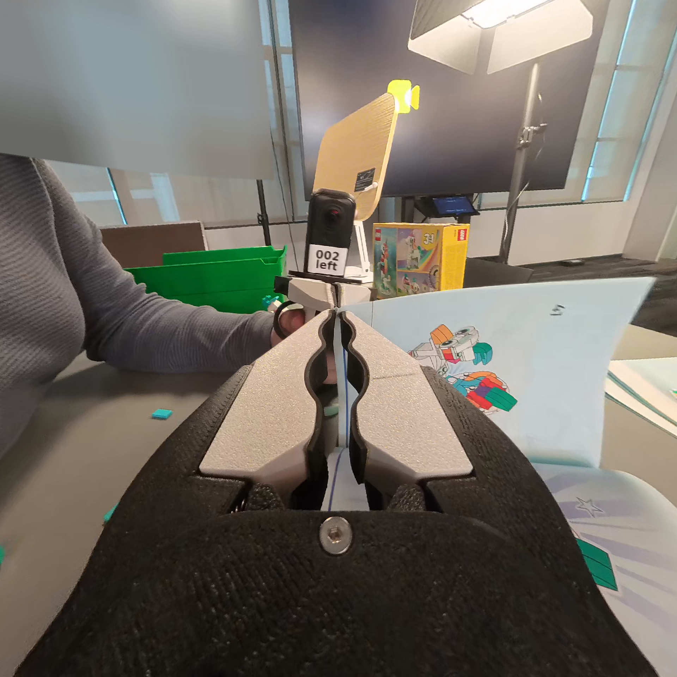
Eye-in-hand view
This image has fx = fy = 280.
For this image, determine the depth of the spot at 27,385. 0.214 metres
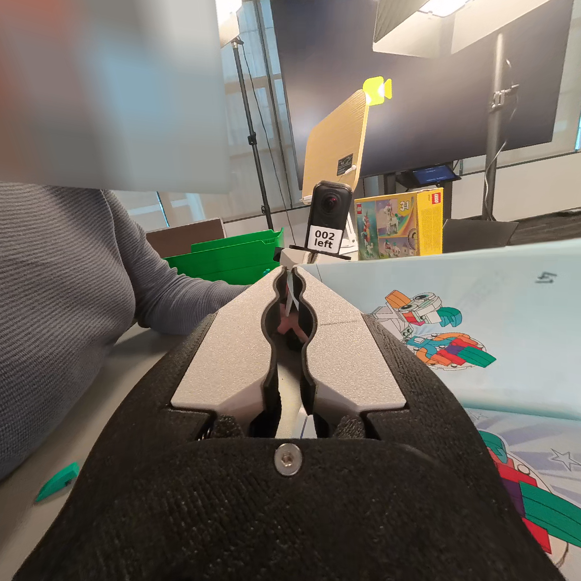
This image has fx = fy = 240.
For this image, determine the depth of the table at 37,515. 0.161 metres
